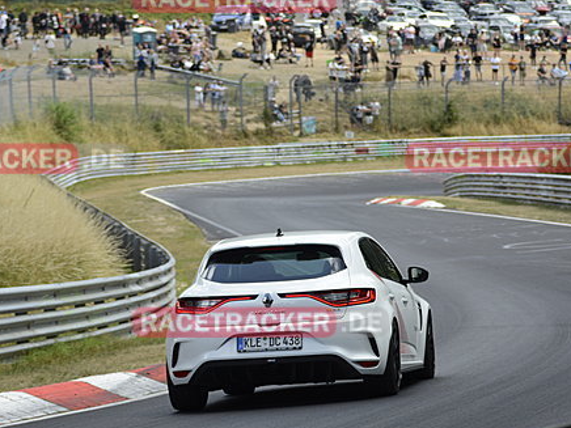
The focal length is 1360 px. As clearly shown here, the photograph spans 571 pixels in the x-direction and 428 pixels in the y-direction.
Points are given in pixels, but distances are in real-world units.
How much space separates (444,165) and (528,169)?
279 inches

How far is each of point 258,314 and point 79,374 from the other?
3.95 m

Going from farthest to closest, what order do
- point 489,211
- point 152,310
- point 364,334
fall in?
point 489,211 → point 152,310 → point 364,334

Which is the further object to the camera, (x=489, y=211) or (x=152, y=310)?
(x=489, y=211)

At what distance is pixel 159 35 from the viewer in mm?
72428

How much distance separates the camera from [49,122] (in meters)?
51.7

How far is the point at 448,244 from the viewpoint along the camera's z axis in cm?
2873

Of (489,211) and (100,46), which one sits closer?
(489,211)

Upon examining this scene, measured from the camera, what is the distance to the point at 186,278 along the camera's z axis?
24.8 metres

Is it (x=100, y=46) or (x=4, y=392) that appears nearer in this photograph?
(x=4, y=392)

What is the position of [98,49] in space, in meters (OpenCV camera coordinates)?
(-8.67, -7.67, 62.90)

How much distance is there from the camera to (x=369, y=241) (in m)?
12.0

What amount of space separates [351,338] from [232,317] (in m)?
0.95

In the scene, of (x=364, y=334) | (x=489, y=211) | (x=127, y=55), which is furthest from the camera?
(x=127, y=55)

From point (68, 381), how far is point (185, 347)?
3.07m

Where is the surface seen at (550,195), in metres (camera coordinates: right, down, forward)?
(6.99, -0.49, 35.96)

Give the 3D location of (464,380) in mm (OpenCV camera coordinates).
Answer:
(1595, 1484, 12181)

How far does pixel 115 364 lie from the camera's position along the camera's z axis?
48.4ft

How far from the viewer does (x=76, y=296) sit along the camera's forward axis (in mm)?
16029

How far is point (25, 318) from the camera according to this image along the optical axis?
1514 centimetres

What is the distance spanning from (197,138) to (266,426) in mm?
47558

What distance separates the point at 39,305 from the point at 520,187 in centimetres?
2447

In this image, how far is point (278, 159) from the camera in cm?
5610
